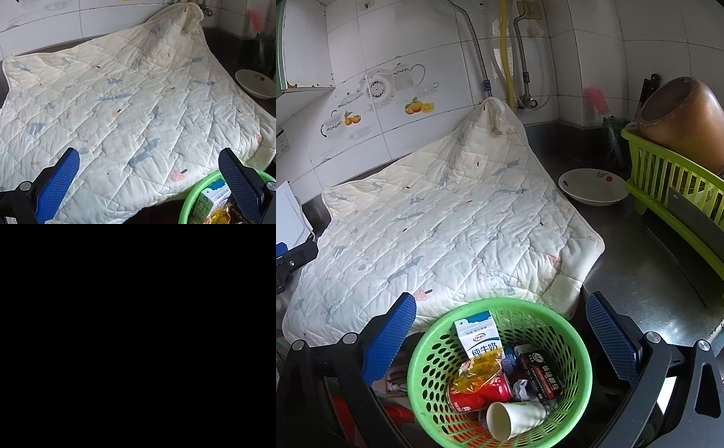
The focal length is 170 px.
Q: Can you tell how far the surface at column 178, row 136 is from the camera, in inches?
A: 14.6
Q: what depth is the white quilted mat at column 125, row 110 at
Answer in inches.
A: 17.3
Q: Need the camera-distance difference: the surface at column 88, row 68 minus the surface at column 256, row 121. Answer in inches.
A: 8.3
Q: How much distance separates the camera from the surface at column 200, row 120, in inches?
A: 15.8
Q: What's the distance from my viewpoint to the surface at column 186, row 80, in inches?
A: 21.4
